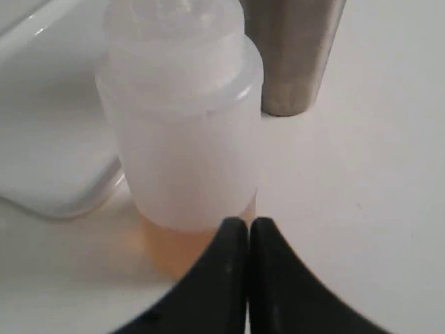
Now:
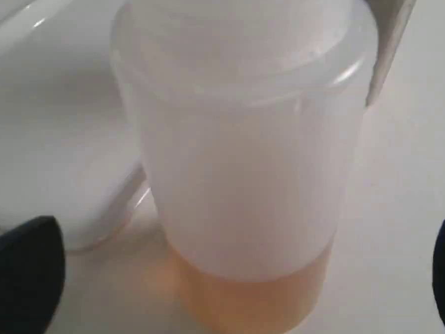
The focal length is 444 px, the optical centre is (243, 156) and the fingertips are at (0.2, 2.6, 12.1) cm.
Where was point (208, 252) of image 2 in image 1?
[159, 210]
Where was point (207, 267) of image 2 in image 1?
[161, 222]
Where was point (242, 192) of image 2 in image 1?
[178, 170]
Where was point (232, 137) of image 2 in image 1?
[169, 136]
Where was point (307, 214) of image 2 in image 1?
[224, 186]
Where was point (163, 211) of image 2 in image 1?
[133, 188]
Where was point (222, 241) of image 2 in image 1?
[168, 202]
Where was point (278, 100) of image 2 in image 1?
[196, 114]
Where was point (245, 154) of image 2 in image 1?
[178, 146]
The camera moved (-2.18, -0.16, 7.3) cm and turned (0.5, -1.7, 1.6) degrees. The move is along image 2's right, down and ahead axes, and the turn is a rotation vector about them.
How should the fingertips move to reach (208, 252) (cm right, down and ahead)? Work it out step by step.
Match in image 1: (159, 210)
Lens distortion: small
Without the rotation = (159, 210) rotated by (-0.5, 1.7, -1.6) degrees = (174, 216)
Shift in y = 216 - 252 = -36 px
Pixels from centre = 216 - 156 = 60 px
Depth = (focal length · move down - pixels from centre · move ahead) / shift = (444 · (-0.16) - 60 · 7.3) / (-36) = (-71.04 - 438) / (-36) = -509.04 / (-36) = 14.1 cm
Right of the camera = (x - centre x) · depth / focal length = (208 - 243) · 14.1 / 444 = -1.1 cm
Down from the camera = (y - centre y) · depth / focal length = (252 - 156) · 14.1 / 444 = 3.0 cm
From the fingertips = (right, down, depth) - fingertips = (-1.1, 3.0, 14.1) - (0.2, 2.6, 12.1) = (-1.3, 0.4, 2.0) cm
Between the fingers? no
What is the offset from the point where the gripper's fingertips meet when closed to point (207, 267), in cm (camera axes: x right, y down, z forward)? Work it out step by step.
Match in image 1: (161, 222)
Lens distortion: small
Without the rotation = (161, 222) rotated by (-0.5, 1.7, -1.6) degrees = (176, 228)
Shift in y = 228 - 267 = -39 px
Pixels from centre = 228 - 156 = 72 px
Depth = (focal length · move down - pixels from centre · move ahead) / shift = (444 · (-0.16) - 72 · 7.3) / (-39) = (-71.04 - 525.6) / (-39) = -596.64 / (-39) = 15.3 cm
Right of the camera = (x - centre x) · depth / focal length = (207 - 243) · 15.3 / 444 = -1.2 cm
Down from the camera = (y - centre y) · depth / focal length = (267 - 156) · 15.3 / 444 = 3.8 cm
From the fingertips = (right, down, depth) - fingertips = (-1.2, 3.8, 15.3) - (0.2, 2.6, 12.1) = (-1.4, 1.2, 3.2) cm
Between the fingers? no
